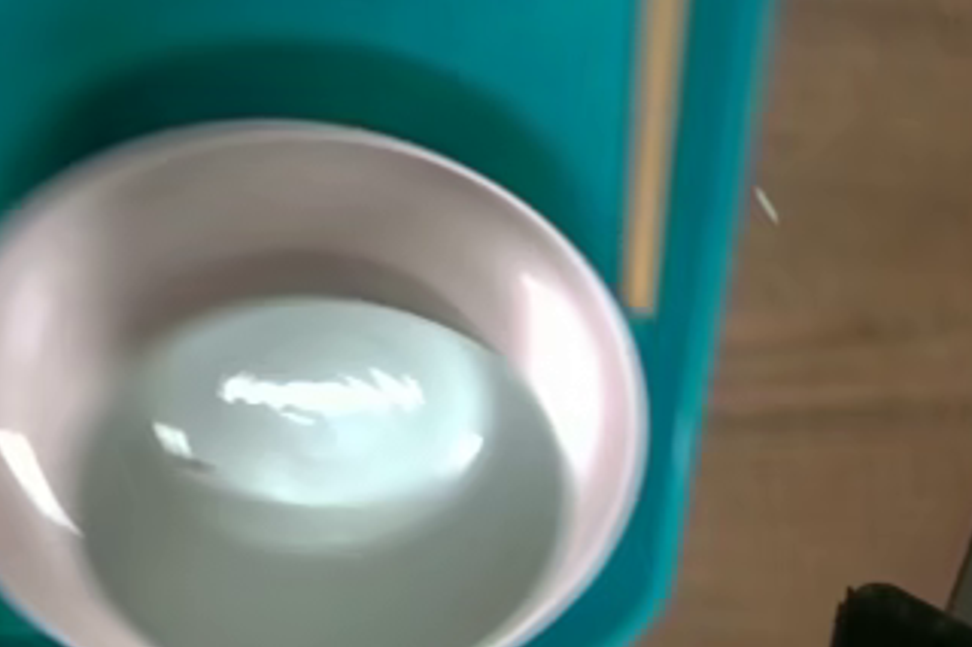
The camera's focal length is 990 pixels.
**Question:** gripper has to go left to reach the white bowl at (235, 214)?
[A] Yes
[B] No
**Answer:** [A]

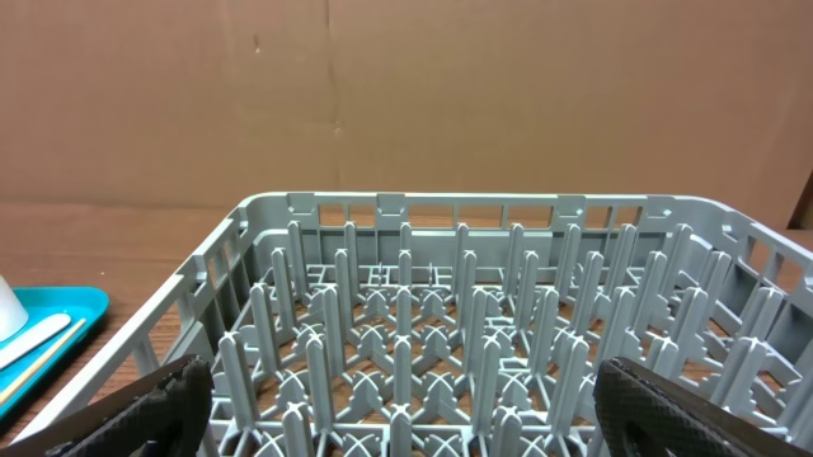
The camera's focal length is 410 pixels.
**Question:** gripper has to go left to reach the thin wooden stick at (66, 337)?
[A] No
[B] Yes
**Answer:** [B]

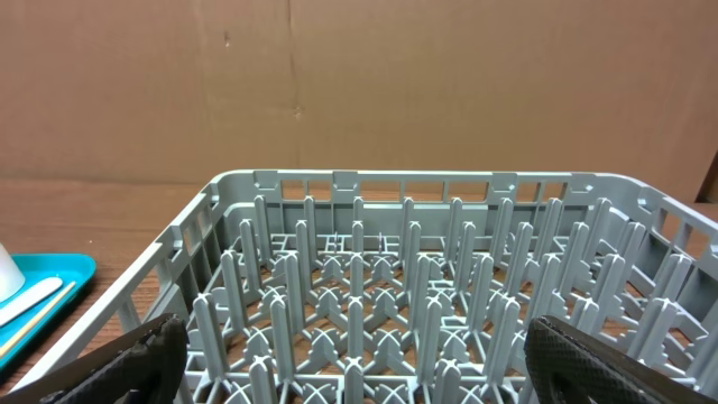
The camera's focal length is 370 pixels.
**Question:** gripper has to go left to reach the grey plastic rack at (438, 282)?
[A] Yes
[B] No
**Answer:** [B]

